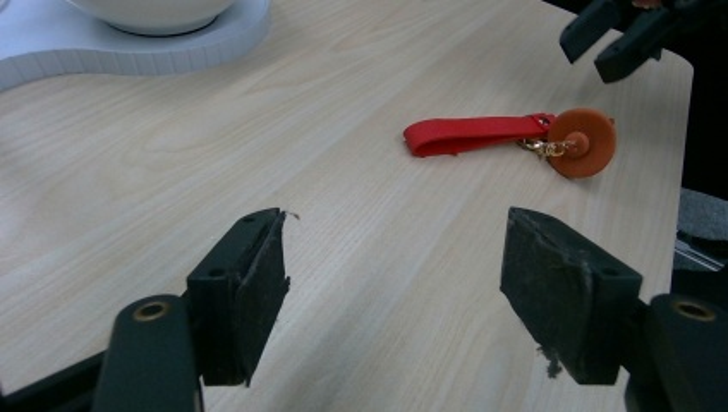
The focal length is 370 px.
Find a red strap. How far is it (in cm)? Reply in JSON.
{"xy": [438, 136], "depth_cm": 21.7}
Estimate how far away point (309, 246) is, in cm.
17.3
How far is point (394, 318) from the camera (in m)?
0.158
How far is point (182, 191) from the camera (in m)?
0.182
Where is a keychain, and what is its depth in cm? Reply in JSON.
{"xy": [569, 138], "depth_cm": 21.9}
